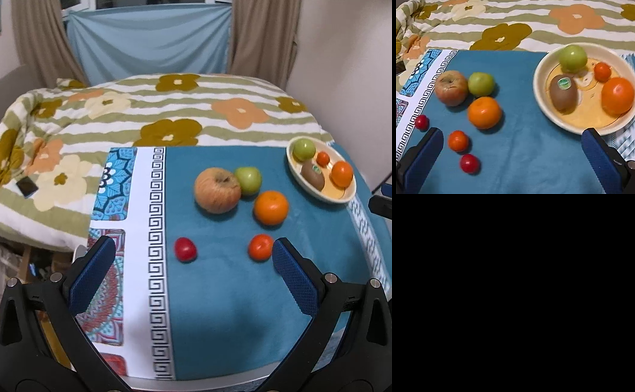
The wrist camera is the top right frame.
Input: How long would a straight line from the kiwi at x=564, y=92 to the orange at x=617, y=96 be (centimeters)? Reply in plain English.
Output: Straight-line distance, the kiwi at x=564, y=92 to the orange at x=617, y=96: 8.9 centimeters.
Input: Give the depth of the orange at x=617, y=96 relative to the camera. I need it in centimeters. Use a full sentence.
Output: The distance between the lens and the orange at x=617, y=96 is 21.8 centimeters.
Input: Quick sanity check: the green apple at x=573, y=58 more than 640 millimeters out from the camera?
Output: no
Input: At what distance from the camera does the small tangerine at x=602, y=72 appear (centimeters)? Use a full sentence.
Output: From the lens, the small tangerine at x=602, y=72 is about 26.9 centimeters away.
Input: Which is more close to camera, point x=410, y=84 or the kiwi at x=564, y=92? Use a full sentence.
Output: In the depth comparison of point x=410, y=84 and the kiwi at x=564, y=92, the closer one is the kiwi at x=564, y=92.
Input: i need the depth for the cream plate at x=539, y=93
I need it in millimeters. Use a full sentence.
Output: The camera sees the cream plate at x=539, y=93 at a depth of 269 millimeters.
